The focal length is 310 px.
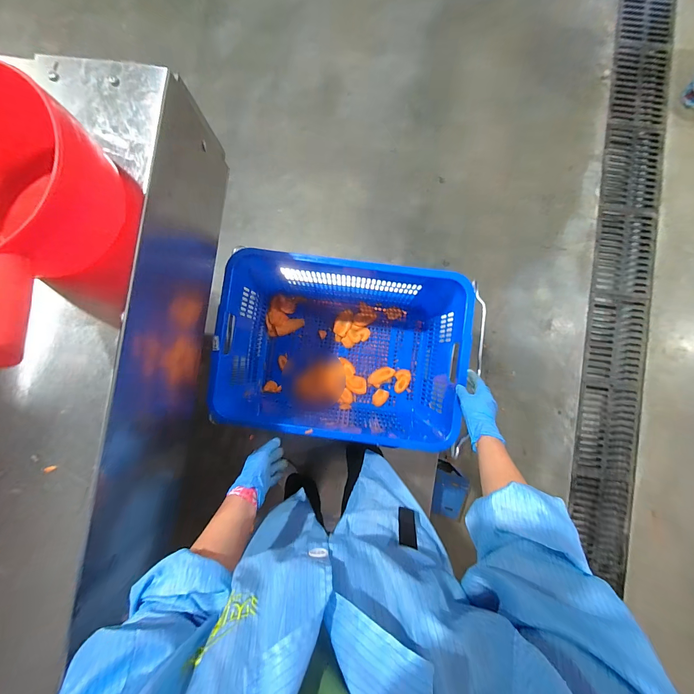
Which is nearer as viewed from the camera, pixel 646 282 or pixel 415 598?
pixel 415 598

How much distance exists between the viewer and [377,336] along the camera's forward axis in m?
1.026

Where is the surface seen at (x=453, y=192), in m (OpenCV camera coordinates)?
(0.708, -1.034, 2.066)

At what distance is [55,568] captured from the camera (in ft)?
1.223

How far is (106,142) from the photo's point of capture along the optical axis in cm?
39.6

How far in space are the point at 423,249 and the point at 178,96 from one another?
75.58 inches

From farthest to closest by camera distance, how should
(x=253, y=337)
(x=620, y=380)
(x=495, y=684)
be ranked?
1. (x=620, y=380)
2. (x=253, y=337)
3. (x=495, y=684)

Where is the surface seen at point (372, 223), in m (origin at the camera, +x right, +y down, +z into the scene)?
(0.178, -0.865, 2.169)

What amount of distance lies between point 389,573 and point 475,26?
290.1 cm

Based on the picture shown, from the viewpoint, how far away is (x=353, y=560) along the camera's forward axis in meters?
0.328

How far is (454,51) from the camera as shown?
2.001 meters

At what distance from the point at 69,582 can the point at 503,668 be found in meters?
0.472

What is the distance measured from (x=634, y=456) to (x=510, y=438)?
0.775 meters

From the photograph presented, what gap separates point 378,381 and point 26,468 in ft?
2.630

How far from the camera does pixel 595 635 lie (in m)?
0.234

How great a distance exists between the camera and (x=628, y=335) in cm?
206.9

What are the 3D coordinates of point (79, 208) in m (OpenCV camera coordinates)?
(-0.285, -0.148, 0.329)

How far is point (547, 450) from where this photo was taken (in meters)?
2.032

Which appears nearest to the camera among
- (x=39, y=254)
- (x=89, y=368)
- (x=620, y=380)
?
(x=39, y=254)

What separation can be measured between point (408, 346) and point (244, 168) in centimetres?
205.6

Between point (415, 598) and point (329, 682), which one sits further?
point (415, 598)

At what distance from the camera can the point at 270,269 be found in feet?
3.182

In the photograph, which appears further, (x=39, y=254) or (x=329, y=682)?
(x=39, y=254)
